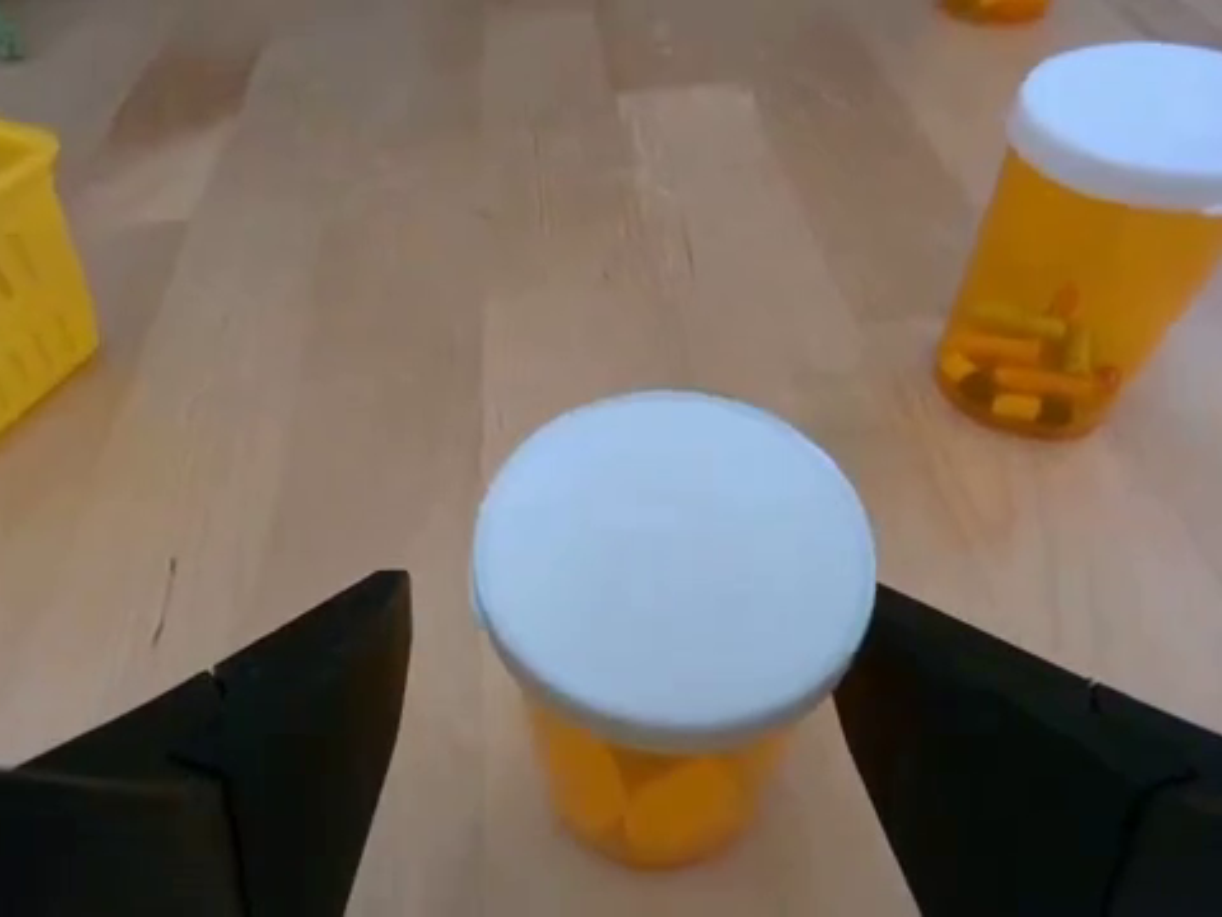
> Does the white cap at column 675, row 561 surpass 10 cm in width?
No.
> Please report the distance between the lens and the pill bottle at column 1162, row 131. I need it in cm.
13.6 cm.
